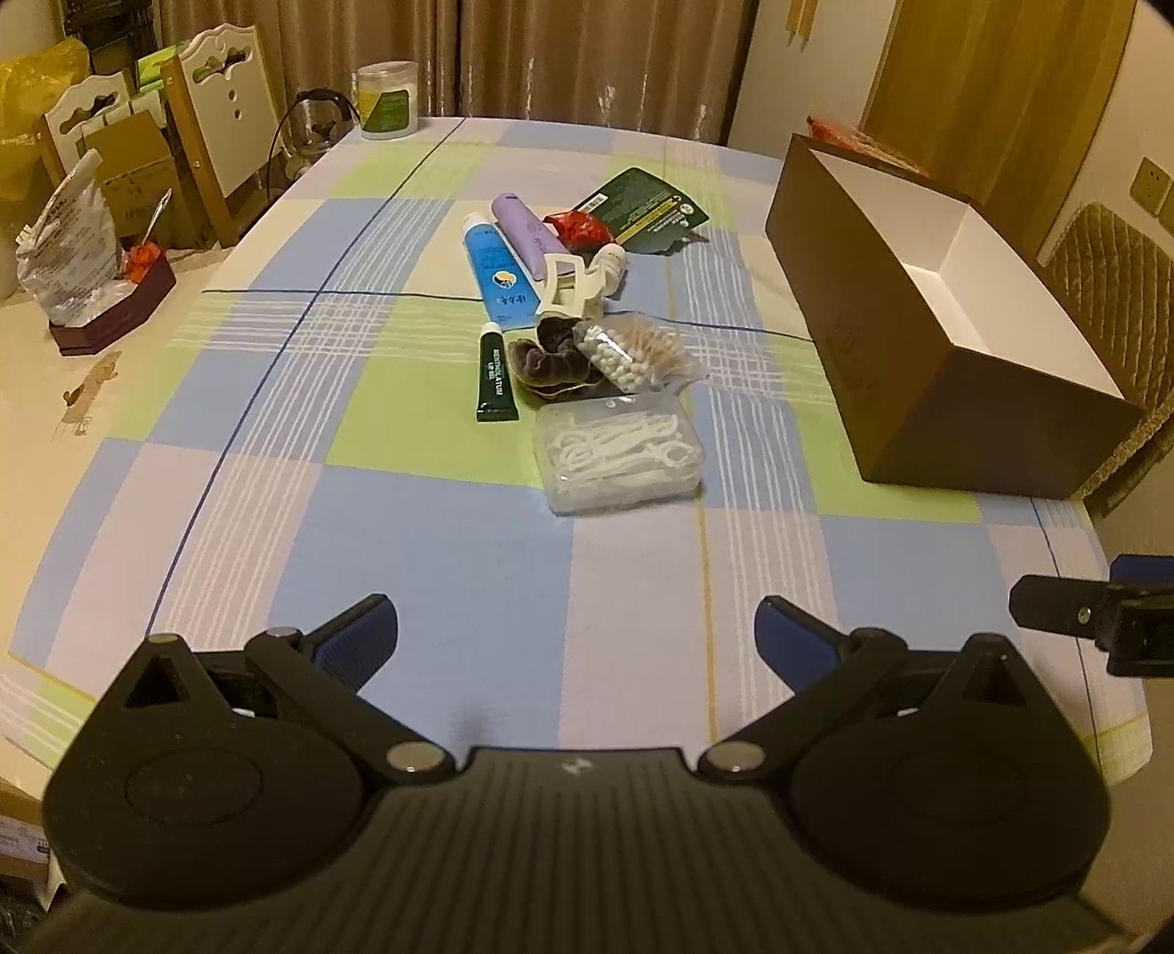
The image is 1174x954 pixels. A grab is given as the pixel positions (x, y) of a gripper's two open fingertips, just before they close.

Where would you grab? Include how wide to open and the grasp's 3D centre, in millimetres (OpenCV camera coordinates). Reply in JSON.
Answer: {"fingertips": [[459, 272], [522, 257]], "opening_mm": 56, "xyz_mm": [-72, -169, 427]}

